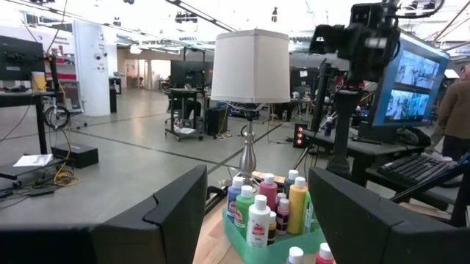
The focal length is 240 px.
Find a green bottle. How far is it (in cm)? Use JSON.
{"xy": [245, 199], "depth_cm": 55.0}
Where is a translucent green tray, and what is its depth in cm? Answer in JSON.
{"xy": [312, 237], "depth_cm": 55.2}
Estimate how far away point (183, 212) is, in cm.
7.3
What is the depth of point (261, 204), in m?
0.511
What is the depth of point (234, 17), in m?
4.935
